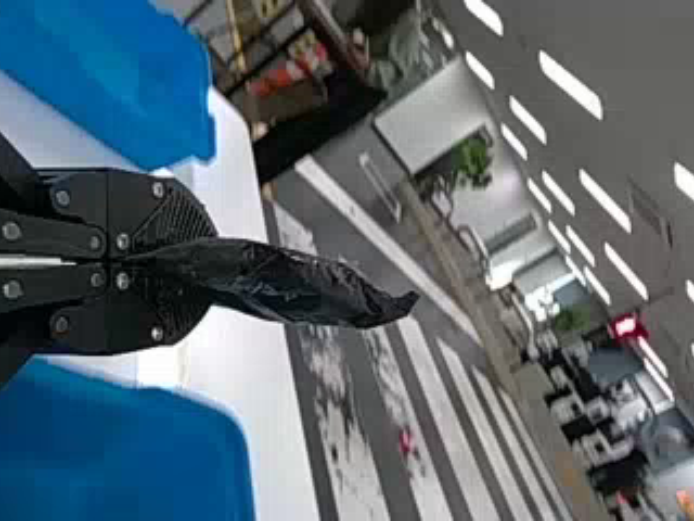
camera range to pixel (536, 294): 828 cm
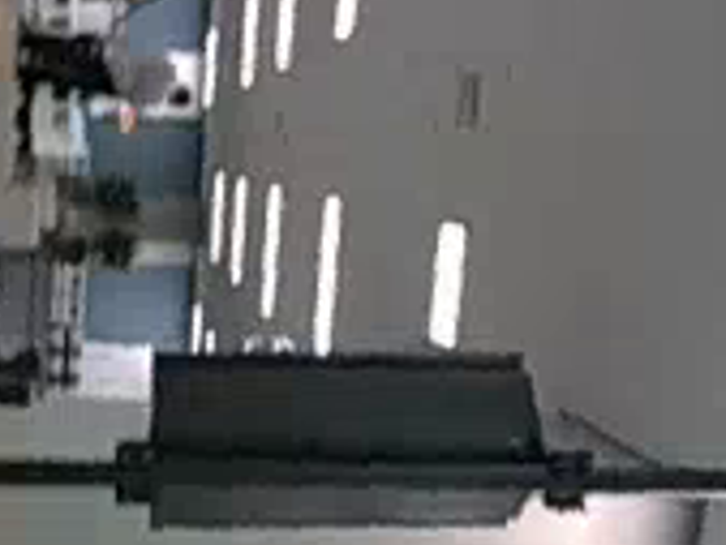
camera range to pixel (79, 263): 1157 cm
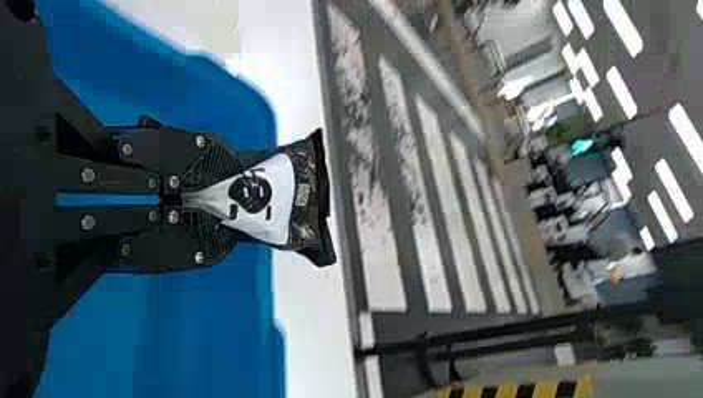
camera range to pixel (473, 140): 561 cm
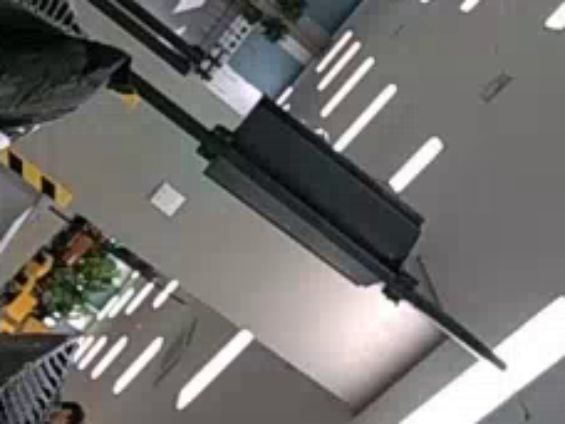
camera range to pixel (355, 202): 177 cm
